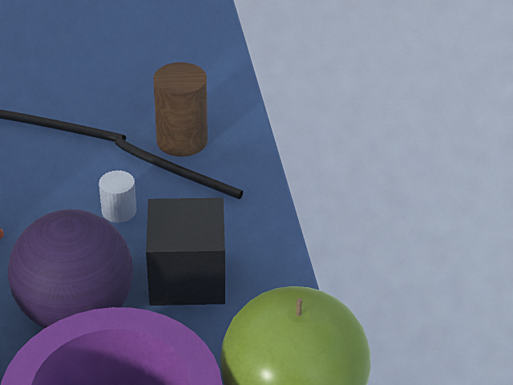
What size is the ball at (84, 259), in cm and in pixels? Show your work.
Real size: about 6.4 cm
Endpoints: (9, 280), (128, 248)
Size in the image = sqrt((128 - 9)^2 + (280 - 248)^2) = 123 px
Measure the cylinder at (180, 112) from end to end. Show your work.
Real size: about 6.0 cm
Endpoints: (179, 62), (181, 155)
Size in the image = sqrt((181 - 179)^2 + (155 - 62)^2) = 93 px
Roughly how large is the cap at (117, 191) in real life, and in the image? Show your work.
Real size: about 3.1 cm
Endpoints: (115, 171), (120, 221)
Size in the image = sqrt((120 - 115)^2 + (221 - 171)^2) = 50 px
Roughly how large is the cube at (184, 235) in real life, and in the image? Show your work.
Real size: about 6.0 cm
Endpoints: (184, 198), (186, 304)
Size in the image = sqrt((186 - 184)^2 + (304 - 198)^2) = 106 px
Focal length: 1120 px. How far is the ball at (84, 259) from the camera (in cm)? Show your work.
Distance = focal length * real size / size in the image = 1120 * 6.4 / 123 = 58.3 cm
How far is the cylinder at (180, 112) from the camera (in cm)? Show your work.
Distance = focal length * real size / size in the image = 1120 * 6.0 / 93 = 72.3 cm
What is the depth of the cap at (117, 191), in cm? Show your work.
Distance = focal length * real size / size in the image = 1120 * 3.1 / 50 = 69.4 cm
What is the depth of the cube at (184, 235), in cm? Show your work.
Distance = focal length * real size / size in the image = 1120 * 6.0 / 106 = 63.4 cm
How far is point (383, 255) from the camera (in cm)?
193.9
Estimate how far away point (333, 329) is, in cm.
53.5
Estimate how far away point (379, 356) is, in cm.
177.2
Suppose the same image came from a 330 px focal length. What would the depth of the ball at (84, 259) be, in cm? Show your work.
Distance = focal length * real size / size in the image = 330 * 6.4 / 123 = 17.2 cm
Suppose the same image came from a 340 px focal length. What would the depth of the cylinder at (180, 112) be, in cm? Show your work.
Distance = focal length * real size / size in the image = 340 * 6.0 / 93 = 21.9 cm
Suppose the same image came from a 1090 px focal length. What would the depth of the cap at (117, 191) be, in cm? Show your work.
Distance = focal length * real size / size in the image = 1090 * 3.1 / 50 = 67.6 cm
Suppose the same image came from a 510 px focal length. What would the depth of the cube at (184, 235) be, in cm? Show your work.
Distance = focal length * real size / size in the image = 510 * 6.0 / 106 = 28.9 cm
